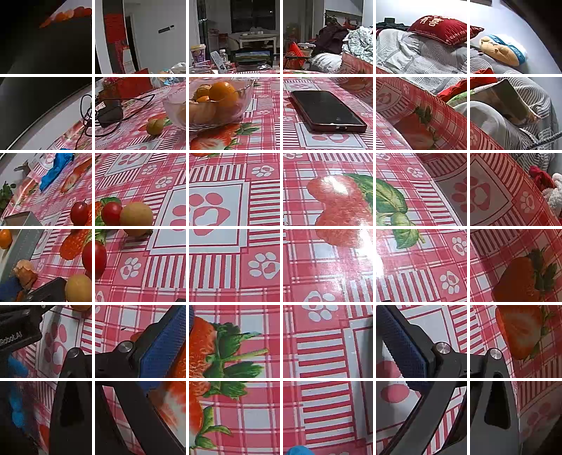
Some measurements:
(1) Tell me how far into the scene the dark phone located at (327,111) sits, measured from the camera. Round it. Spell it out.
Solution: Twenty-five centimetres.
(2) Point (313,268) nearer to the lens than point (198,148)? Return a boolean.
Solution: True
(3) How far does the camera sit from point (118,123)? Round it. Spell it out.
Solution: Thirty-two centimetres.
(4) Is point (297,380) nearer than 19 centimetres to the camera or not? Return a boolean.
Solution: True
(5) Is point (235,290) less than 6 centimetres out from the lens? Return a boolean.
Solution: False
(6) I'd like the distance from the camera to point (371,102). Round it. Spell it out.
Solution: Thirty centimetres.
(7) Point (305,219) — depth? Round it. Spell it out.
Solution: Fifteen centimetres.
